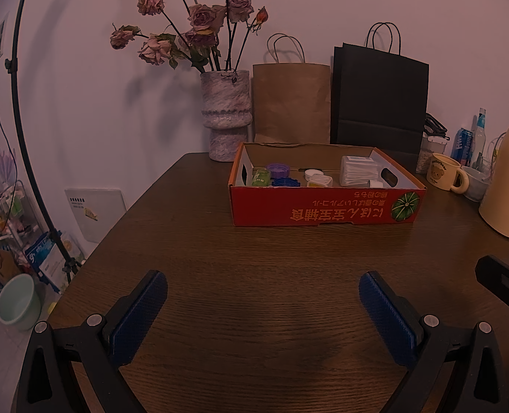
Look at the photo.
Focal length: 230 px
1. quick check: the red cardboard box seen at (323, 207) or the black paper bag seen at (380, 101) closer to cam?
the red cardboard box
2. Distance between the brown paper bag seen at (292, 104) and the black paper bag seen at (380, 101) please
approx. 22.8 centimetres
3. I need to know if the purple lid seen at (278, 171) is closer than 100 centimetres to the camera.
yep
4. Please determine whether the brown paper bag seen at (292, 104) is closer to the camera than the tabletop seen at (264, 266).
nope
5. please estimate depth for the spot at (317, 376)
approx. 15.3 centimetres
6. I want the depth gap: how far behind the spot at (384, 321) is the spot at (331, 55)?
approx. 42.2 centimetres
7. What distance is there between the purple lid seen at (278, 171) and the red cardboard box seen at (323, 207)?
approx. 17.7 centimetres
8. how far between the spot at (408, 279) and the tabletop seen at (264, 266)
approx. 19.4 centimetres
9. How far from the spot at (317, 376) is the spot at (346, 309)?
approx. 8.5 centimetres
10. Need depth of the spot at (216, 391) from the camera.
approx. 14.4 centimetres
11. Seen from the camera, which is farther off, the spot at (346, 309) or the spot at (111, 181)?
the spot at (111, 181)
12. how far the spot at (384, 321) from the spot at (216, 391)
approx. 15.7 centimetres
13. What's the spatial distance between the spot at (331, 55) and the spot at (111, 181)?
approx. 89.9 centimetres
